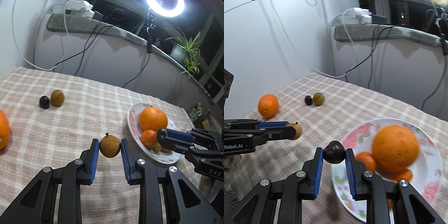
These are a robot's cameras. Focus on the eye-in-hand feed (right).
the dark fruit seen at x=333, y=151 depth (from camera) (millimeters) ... 117
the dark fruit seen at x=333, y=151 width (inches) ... 0.9
